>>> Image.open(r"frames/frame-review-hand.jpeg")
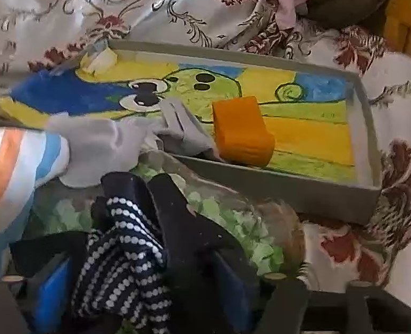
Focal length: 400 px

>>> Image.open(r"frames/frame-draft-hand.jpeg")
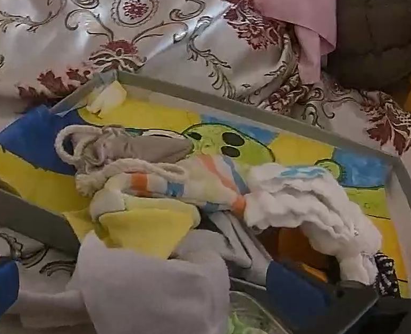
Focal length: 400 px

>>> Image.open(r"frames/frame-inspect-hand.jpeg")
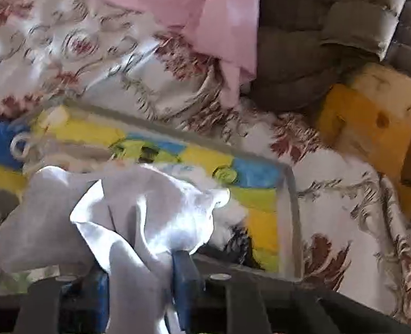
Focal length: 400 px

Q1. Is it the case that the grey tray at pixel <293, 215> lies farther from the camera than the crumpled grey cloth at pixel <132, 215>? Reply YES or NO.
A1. YES

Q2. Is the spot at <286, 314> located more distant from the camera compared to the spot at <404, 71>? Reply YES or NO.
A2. NO

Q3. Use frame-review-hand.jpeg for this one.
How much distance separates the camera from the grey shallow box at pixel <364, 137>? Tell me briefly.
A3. Maybe 366mm.

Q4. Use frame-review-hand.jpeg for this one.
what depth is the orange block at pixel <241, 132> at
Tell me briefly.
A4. It's about 331mm away.

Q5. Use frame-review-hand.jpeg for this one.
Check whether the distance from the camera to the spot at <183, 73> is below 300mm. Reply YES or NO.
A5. NO

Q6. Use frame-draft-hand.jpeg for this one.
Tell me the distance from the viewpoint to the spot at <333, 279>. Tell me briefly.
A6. 233mm, roughly.

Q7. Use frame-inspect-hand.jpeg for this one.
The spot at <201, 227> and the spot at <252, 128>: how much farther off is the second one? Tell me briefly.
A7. 562mm behind.

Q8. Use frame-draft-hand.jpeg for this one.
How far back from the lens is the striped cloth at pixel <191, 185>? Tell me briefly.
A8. About 240mm from the camera.

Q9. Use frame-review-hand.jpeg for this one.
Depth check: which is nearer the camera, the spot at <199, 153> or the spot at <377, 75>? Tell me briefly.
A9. The spot at <199, 153> is the nearer one.

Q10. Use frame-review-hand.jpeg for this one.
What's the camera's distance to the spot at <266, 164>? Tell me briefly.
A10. Estimated at 309mm.

